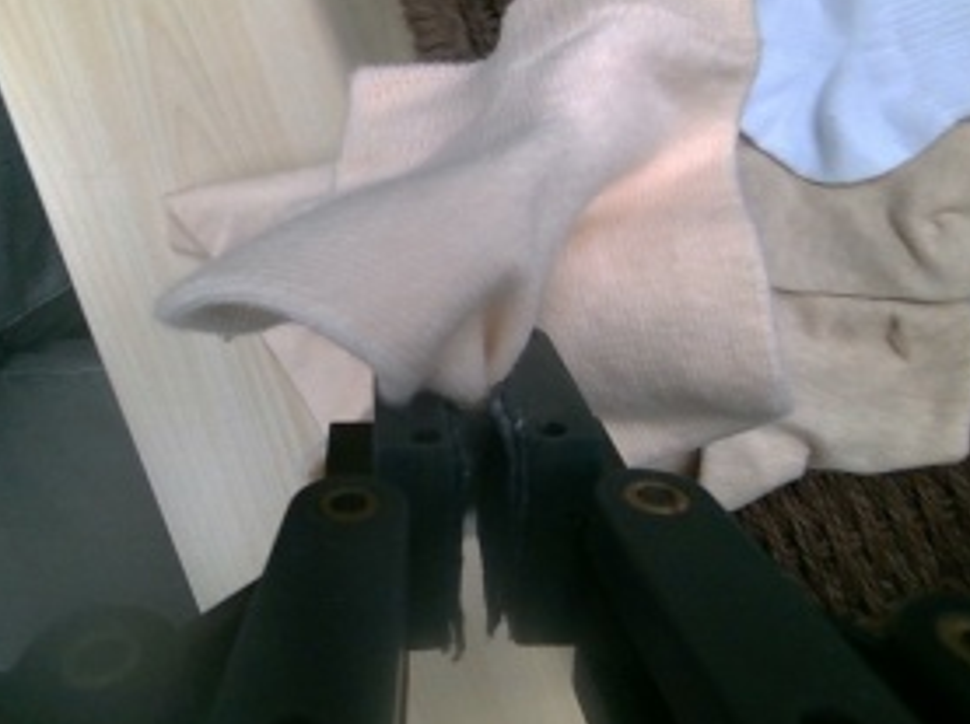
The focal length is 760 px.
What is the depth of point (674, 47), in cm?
11.2
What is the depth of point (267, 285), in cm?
8.8
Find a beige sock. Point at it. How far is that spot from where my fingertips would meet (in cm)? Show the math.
Where the fingertips would meet: at (447, 393), depth ≈ 11.2 cm
Beige sock: at (880, 355), depth ≈ 26.2 cm
Ahead = object depth − fingertip depth = 26.2 − 11.2 = 15.0 cm
Right of the fingertips ≈ 16.3 cm
Down from the fingertips ≈ -0.2 cm
Total distance = √(ahead² + right² + down²) = √(15.0² + 16.3² + (-0.2)²) = 22.2 cm
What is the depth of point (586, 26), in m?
0.114
